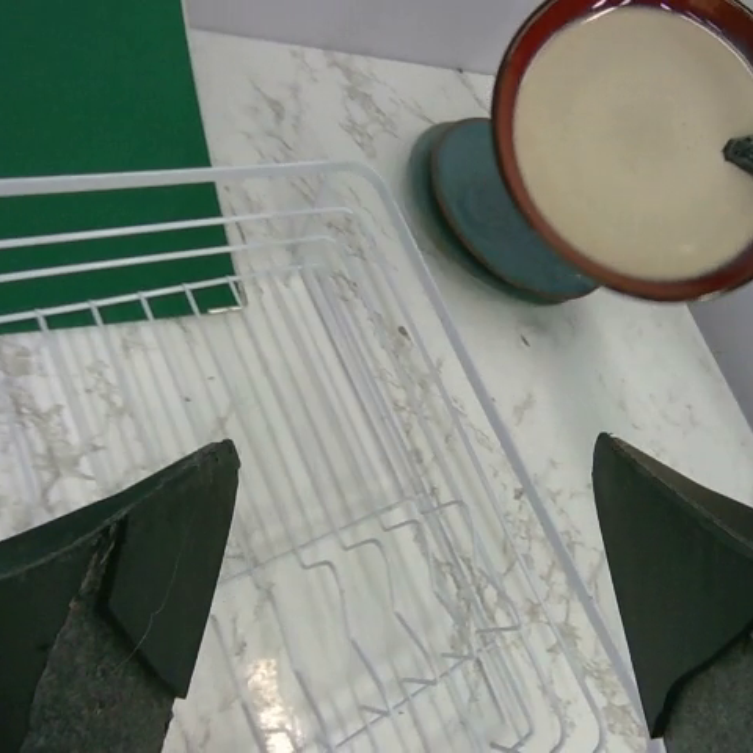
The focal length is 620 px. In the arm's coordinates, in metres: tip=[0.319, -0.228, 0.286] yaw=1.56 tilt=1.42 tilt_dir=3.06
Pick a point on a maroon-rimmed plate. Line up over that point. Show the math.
Maroon-rimmed plate: at (531, 35)
Spot straight below the gripper: (210, 618)
Error right in the picture ≈ 0.089 m
Error up in the picture ≈ 0.290 m
Picture right, in the arm's axes = (cos(yaw), sin(yaw)) = (cos(1.56), sin(1.56)) = (0.011, 1.000)
Picture up, in the arm's axes = (-sin(yaw), cos(yaw)) = (-1.000, 0.011)
Move = error right × picture right + error up × picture up = 0.089 × (0.011, 1.000) + 0.290 × (-1.000, 0.011) = (-0.289, 0.092) m
New position = tip + move = (0.319, -0.228) + (-0.289, 0.092) = (0.030, -0.136) m
Distance to move = √((-0.289)² + 0.092²) = 0.303 m
Lined up already (within 0.02 m)? 0.303 ≥ 0.02, so no
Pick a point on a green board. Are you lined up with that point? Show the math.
Green board: at (25, 87)
Spot straight below the gripper: (210, 618)
Error right in the picture ≈ -0.177 m
Error up in the picture ≈ 0.299 m
Picture right, in the arm's axes = (cos(yaw), sin(yaw)) = (cos(1.56), sin(1.56)) = (0.011, 1.000)
Picture up, in the arm's axes = (-sin(yaw), cos(yaw)) = (-1.000, 0.011)
Move = error right × picture right + error up × picture up = -0.177 × (0.011, 1.000) + 0.299 × (-1.000, 0.011) = (-0.301, -0.174) m
New position = tip + move = (0.319, -0.228) + (-0.301, -0.174) = (0.018, -0.402) m
Distance to move = √((-0.301)² + (-0.174)²) = 0.348 m
Lined up (within 0.02 m)? 0.348 ≥ 0.02, so no
